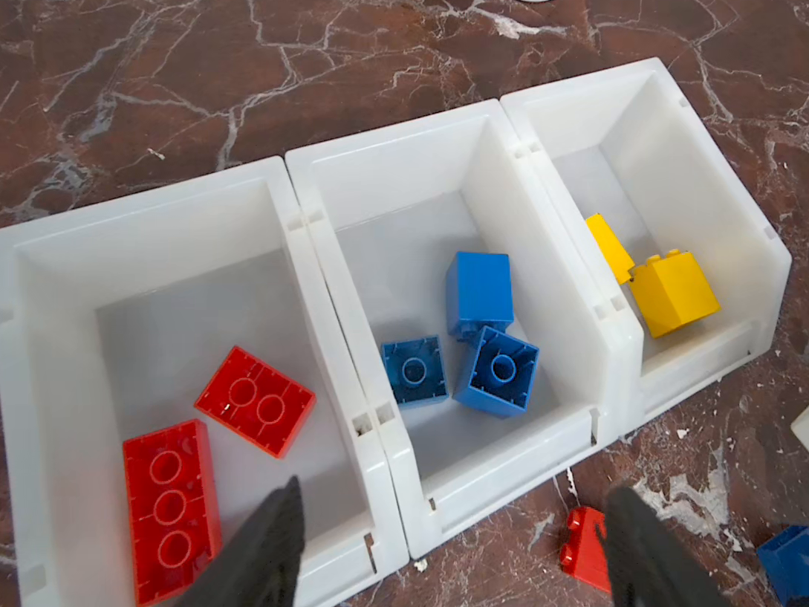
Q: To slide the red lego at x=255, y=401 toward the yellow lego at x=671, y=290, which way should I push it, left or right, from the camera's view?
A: right
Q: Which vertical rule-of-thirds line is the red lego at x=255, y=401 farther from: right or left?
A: right
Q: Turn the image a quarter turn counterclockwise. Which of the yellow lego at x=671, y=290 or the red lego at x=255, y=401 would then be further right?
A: the red lego
